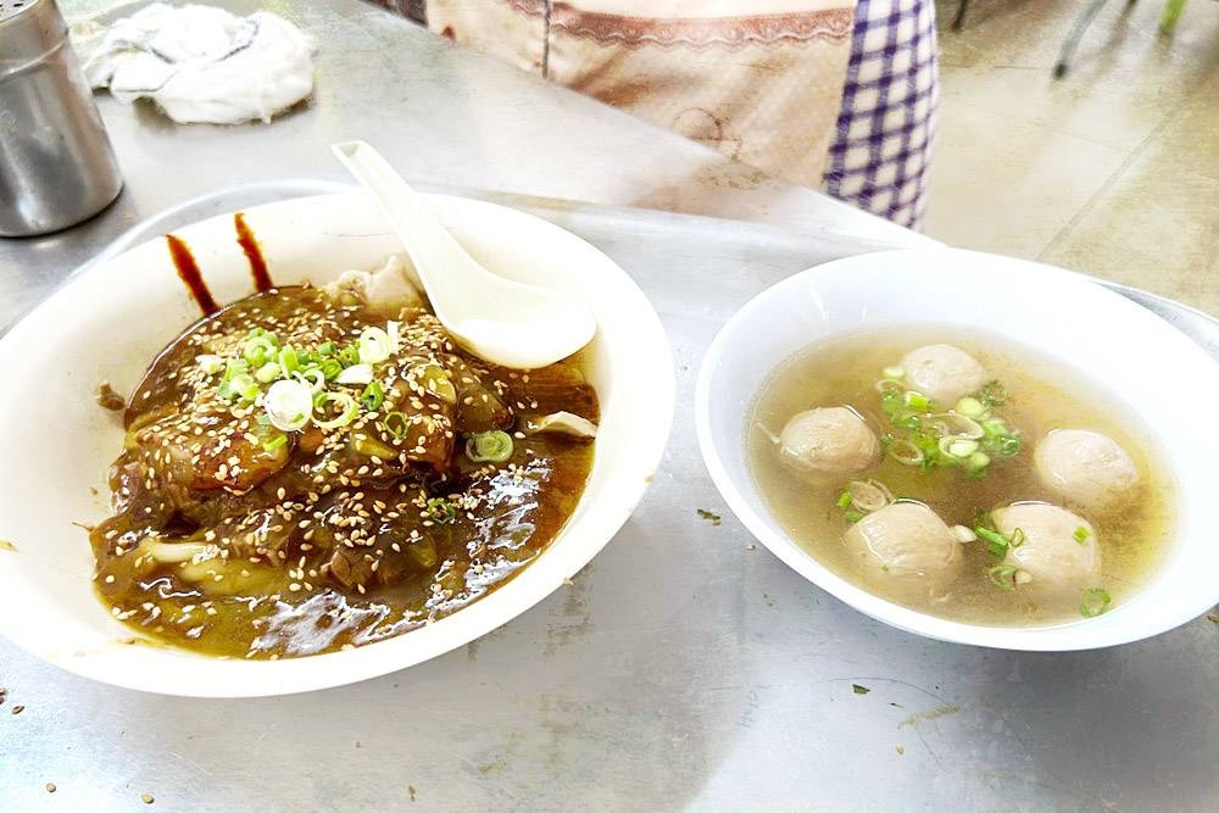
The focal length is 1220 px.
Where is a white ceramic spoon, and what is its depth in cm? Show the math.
Pixel: (468, 283)
Endpoints: (332, 146), (558, 358)
Apparent size = sqrt((558 - 332)**2 + (358 - 146)**2) = 310 px
True size ~ 11.6 cm
Distance from the camera = focal length * true size / apparent size = 1220 * 11.6 / 310 = 45.7 cm
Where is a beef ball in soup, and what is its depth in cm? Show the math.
Pixel: (906, 541)
Endpoints: (847, 530), (959, 555)
Apparent size = sqrt((959 - 847)**2 + (555 - 530)**2) = 115 px
True size ~ 3.7 cm
Distance from the camera = focal length * true size / apparent size = 1220 * 3.7 / 115 = 39.3 cm
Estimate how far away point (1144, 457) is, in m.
0.417
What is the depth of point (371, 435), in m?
0.400
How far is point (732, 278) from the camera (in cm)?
52.0
